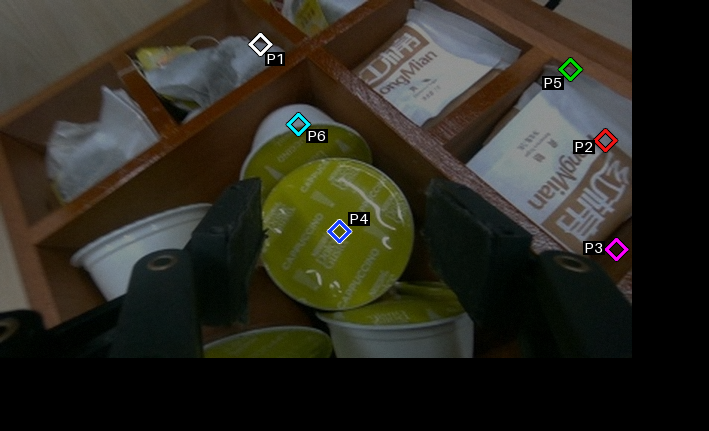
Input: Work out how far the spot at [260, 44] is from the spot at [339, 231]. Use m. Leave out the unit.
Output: 0.093
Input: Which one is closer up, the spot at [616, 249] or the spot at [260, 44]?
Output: spot at [616, 249]
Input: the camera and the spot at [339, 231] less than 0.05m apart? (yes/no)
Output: No.
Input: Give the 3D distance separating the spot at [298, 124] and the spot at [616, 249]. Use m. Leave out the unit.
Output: 0.104
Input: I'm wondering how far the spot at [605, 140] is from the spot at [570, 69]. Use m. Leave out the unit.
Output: 0.027
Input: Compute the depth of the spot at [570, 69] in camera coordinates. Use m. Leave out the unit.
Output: 0.112
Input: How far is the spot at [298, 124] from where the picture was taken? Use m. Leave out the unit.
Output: 0.116
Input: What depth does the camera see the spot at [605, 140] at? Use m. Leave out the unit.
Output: 0.110
